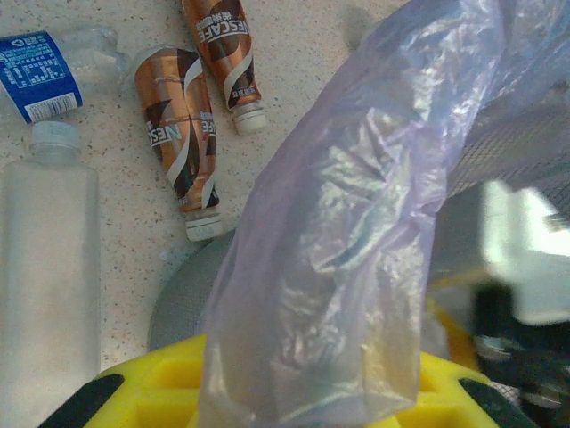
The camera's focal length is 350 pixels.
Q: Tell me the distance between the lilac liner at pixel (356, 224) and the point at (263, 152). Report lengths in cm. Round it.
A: 33
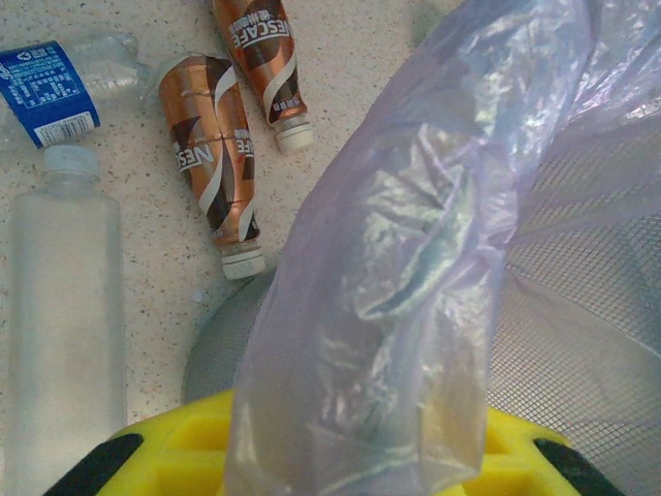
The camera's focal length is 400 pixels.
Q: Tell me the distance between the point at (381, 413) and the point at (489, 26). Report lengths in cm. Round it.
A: 8
